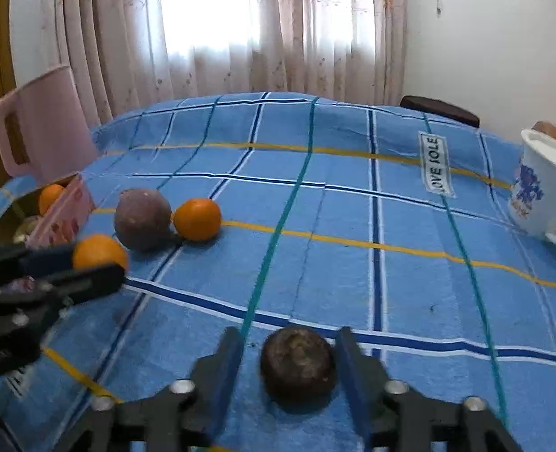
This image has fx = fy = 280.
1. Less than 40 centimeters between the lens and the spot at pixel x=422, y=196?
Yes
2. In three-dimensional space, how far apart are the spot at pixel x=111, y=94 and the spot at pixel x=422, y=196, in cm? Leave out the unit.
114.2
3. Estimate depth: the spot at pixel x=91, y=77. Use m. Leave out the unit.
0.748
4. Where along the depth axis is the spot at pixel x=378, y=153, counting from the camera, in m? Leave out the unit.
0.309
